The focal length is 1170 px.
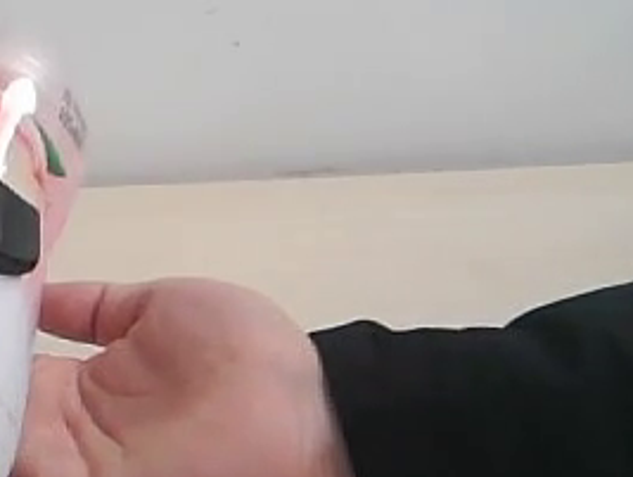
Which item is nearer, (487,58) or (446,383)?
(446,383)

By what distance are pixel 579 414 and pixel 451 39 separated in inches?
16.52

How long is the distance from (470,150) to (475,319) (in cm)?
20.5

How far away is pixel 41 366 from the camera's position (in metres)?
0.309

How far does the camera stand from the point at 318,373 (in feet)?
1.035

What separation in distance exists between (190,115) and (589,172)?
0.775ft

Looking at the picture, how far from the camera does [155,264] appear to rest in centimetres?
59.7

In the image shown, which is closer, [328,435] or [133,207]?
[328,435]

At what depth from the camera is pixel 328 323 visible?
21.83 inches

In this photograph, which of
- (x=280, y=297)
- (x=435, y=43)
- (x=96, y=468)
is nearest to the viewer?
(x=96, y=468)

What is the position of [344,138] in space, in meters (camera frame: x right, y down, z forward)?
(0.017, -0.060, 0.723)

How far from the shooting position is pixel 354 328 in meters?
0.332

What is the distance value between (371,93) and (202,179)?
0.367 feet

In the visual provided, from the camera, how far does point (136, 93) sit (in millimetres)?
679

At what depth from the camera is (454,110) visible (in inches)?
28.70

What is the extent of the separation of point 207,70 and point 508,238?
0.639 feet

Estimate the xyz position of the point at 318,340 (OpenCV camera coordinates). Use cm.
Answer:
(0.1, 2.8, 32.6)

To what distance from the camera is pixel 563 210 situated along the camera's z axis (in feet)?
2.207

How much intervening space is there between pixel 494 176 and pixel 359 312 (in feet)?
0.599

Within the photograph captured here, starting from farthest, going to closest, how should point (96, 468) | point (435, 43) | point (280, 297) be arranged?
point (435, 43), point (280, 297), point (96, 468)

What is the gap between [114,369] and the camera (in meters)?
0.313

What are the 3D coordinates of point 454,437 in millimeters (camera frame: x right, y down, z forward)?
(36, 52, 311)

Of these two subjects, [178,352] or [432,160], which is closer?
[178,352]
